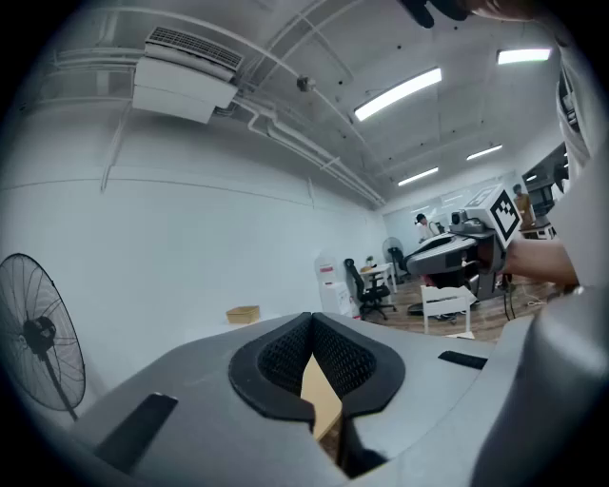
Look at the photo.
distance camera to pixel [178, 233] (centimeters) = 97.5
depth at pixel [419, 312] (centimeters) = 178.0
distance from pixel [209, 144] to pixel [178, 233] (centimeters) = 113.3
